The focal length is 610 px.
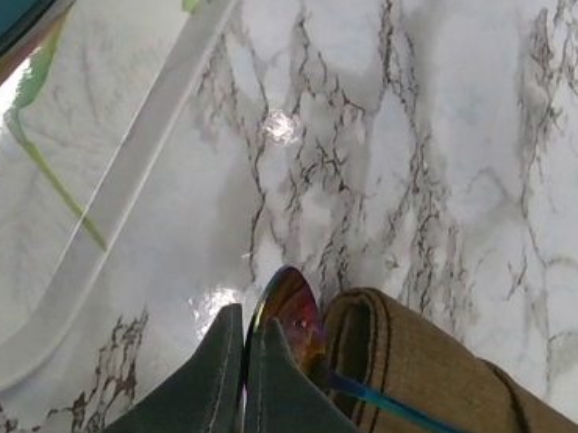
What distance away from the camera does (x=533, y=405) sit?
0.28 m

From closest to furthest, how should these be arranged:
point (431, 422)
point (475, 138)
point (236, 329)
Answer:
1. point (236, 329)
2. point (431, 422)
3. point (475, 138)

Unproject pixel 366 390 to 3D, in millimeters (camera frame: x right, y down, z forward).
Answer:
(28, 62, 215)

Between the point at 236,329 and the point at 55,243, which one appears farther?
the point at 55,243

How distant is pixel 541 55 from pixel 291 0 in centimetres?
17.2

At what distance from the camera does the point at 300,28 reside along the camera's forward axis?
0.927 ft

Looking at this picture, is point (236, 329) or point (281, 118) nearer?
point (236, 329)

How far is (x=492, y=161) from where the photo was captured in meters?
0.33

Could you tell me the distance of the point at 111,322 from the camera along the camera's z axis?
216 mm

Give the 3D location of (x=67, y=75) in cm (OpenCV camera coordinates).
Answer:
(-7.8, -5.0, 21.9)

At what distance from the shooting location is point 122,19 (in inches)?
9.17

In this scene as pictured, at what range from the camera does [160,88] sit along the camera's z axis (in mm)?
237

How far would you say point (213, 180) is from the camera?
9.69 inches

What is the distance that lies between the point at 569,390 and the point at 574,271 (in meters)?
0.07

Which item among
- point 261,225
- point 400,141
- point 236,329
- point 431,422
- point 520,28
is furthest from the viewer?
point 520,28

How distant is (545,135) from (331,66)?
0.15 m

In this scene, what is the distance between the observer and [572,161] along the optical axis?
0.37 meters

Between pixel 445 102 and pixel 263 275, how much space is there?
143 mm

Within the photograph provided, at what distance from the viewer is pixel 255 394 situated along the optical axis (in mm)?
93

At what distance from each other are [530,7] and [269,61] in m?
0.19

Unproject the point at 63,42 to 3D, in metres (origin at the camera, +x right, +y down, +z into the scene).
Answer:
(-0.080, -0.061, 0.219)

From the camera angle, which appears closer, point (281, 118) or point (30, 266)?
point (30, 266)

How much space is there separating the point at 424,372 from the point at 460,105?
0.508 feet
